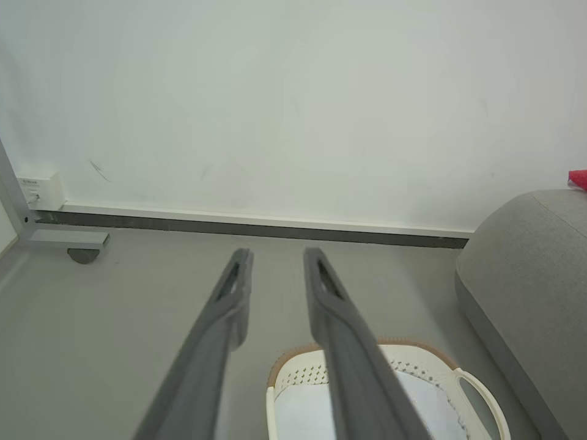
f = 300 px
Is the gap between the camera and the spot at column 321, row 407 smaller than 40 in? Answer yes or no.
yes
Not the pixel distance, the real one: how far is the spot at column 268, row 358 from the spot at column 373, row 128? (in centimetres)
56.7 cm
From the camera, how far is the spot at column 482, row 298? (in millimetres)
621 mm
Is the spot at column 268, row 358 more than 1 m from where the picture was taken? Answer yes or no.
no
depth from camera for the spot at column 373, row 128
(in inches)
28.7 in
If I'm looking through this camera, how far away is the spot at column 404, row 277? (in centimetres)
82.4 cm
